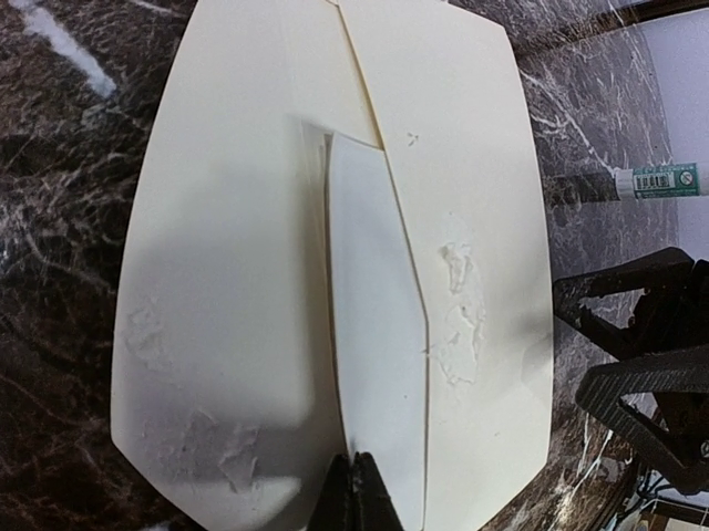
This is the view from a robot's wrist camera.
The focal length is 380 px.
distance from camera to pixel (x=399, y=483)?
roughly 10.6 cm
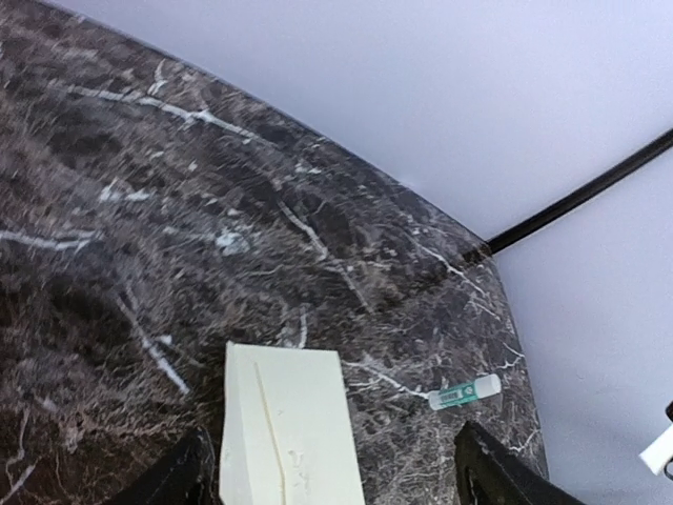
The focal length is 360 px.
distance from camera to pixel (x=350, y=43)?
roughly 43.3 cm
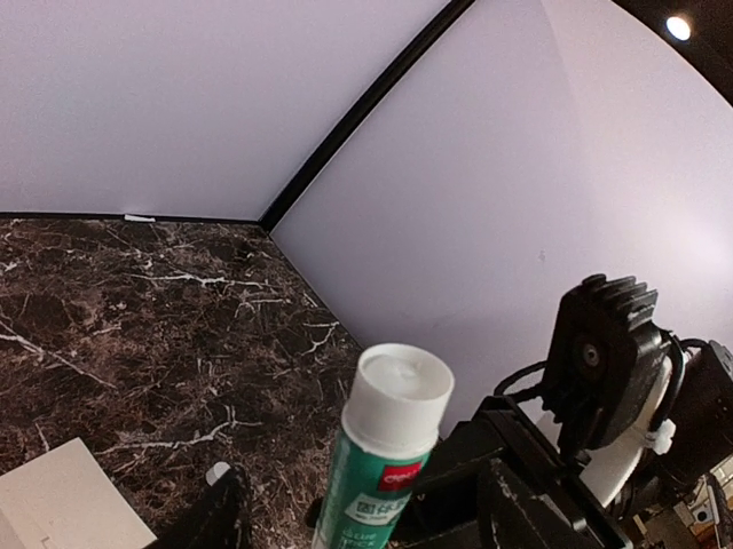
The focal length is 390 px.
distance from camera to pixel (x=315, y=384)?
roughly 61.8 cm
